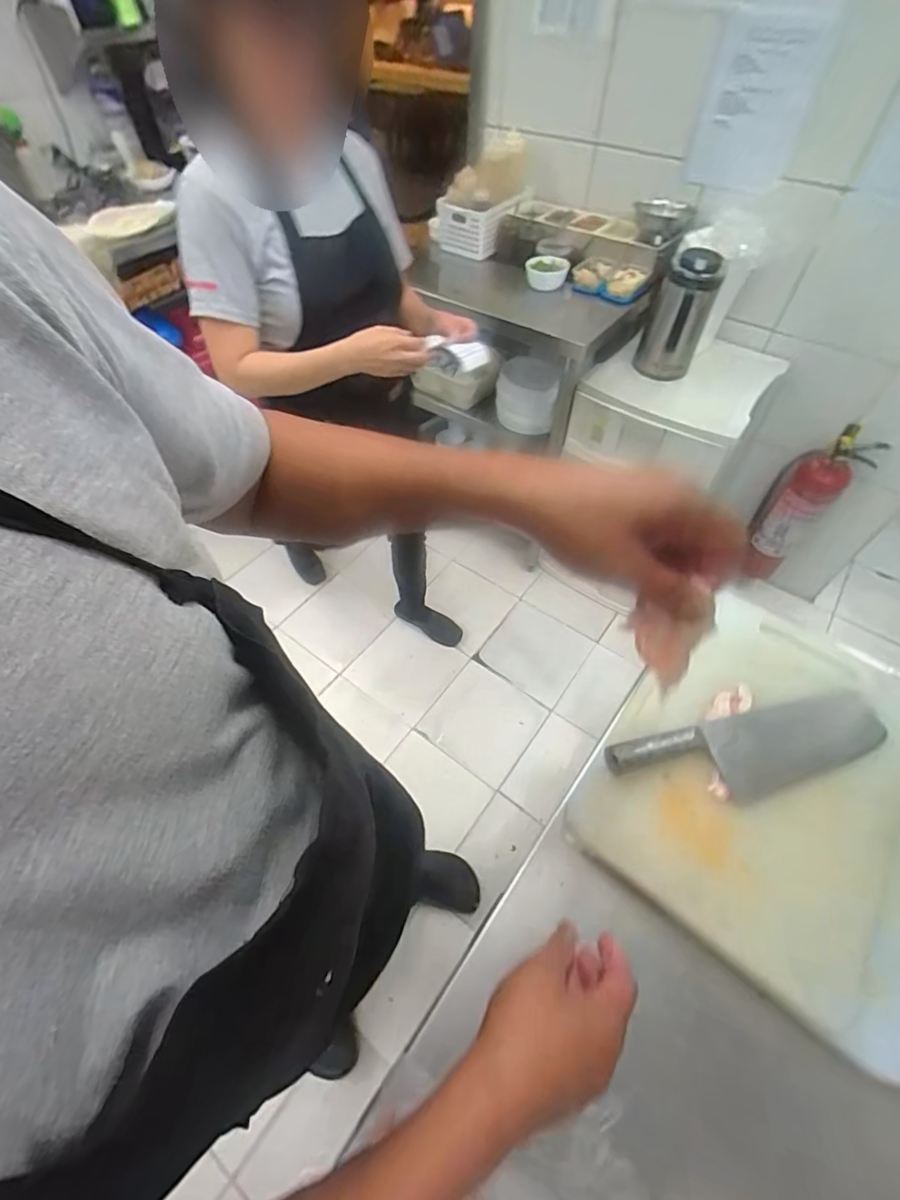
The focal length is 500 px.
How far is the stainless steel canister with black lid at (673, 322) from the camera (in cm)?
115.6
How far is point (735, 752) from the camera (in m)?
0.52
